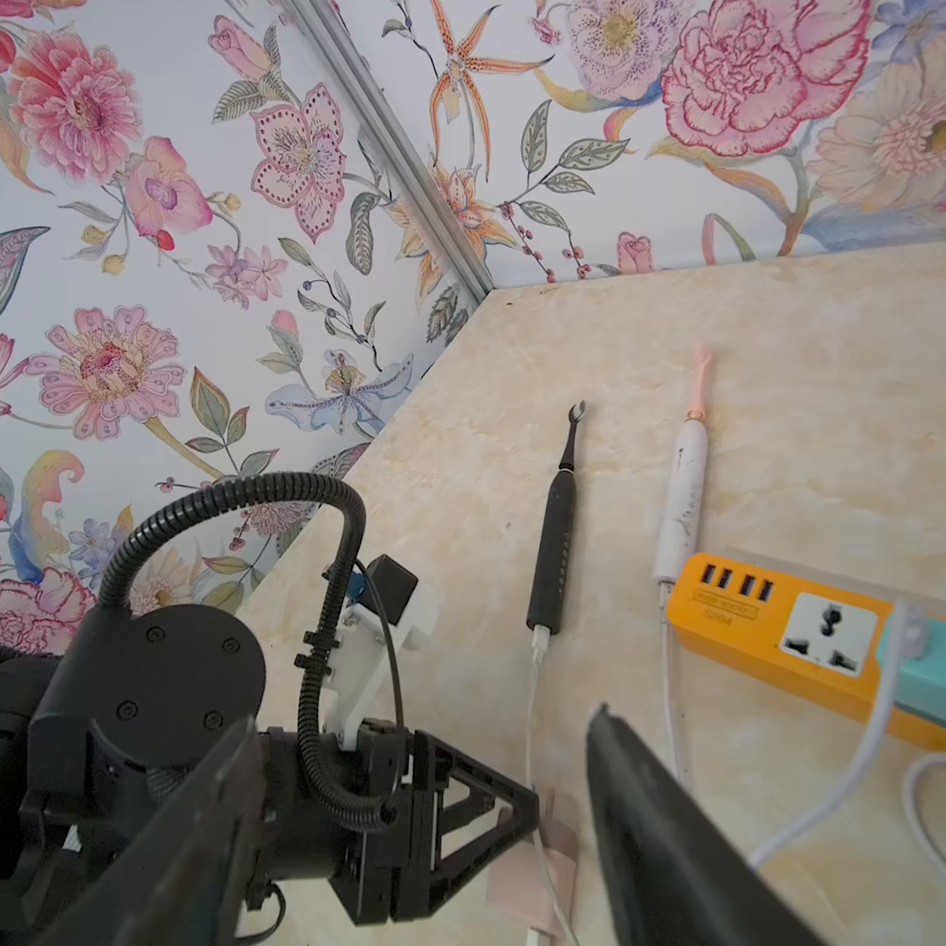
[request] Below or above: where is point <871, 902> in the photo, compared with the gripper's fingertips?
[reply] In the photo, point <871, 902> is below the gripper's fingertips.
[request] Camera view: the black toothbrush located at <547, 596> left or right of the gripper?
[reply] Easy: right.
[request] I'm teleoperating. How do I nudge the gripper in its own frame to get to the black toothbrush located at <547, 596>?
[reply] It's 8.7 cm to the right, 17.6 cm down and 24.7 cm forward.
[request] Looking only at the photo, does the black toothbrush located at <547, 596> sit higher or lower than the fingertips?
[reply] In the photo, the black toothbrush located at <547, 596> appears higher than the fingertips.
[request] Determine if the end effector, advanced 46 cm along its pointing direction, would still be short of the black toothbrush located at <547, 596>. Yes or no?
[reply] no
